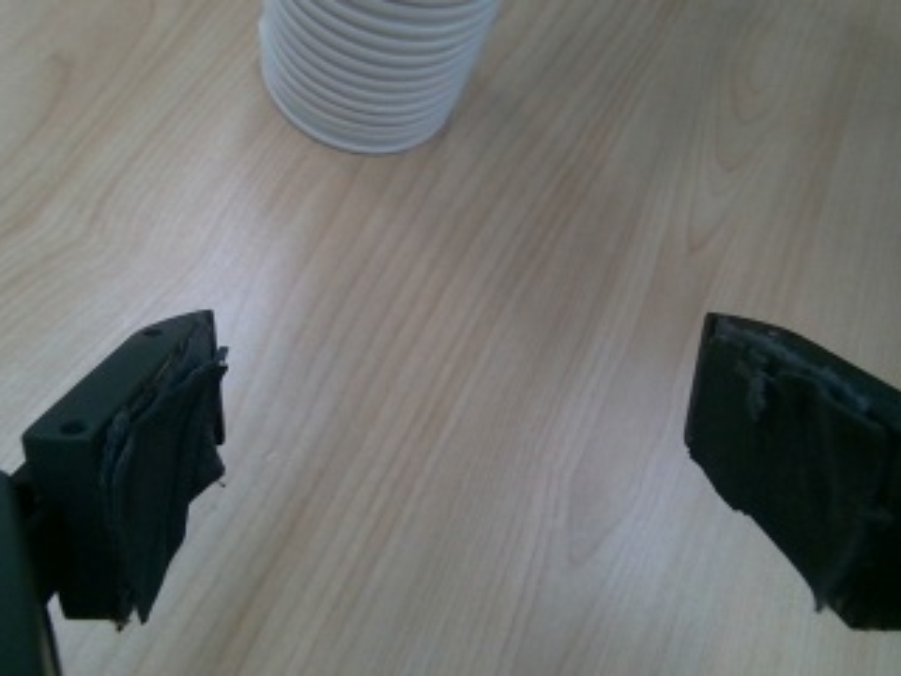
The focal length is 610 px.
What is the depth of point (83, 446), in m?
0.063
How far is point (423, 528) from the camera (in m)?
0.175
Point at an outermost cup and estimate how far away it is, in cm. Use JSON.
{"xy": [367, 60], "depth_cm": 17.5}
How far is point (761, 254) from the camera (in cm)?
24.0
